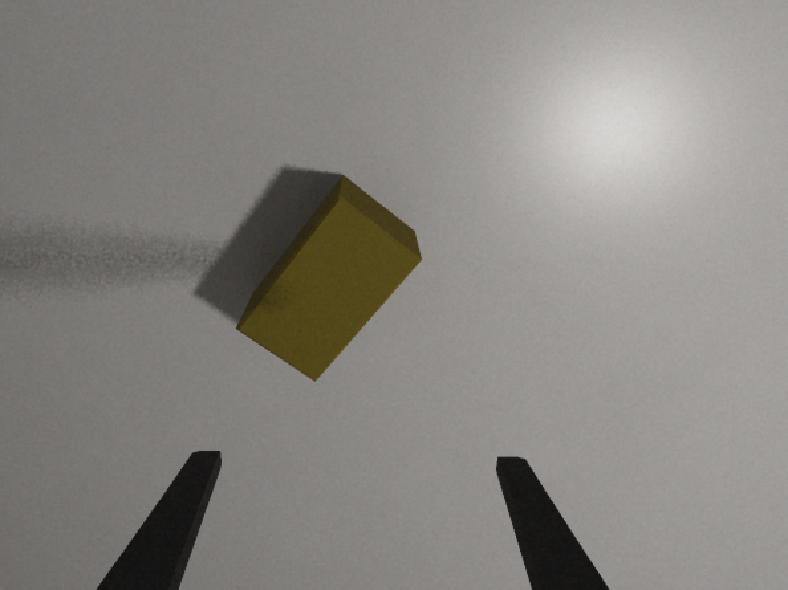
The side offset from the fingertips to the block works out to 1.4 cm left.
Relative to the end effector, pixel (659, 370) falls on the right.
The displacement from the fingertips to pixel (525, 105) in the end-effector frame is 7.3 cm right, 7.3 cm up and 15.7 cm forward.
Only counting the approach direction, the block is forward of the fingertip plane by 11.2 cm.
From where the picture was taken, pixel (659, 370) is about 31.5 cm away.
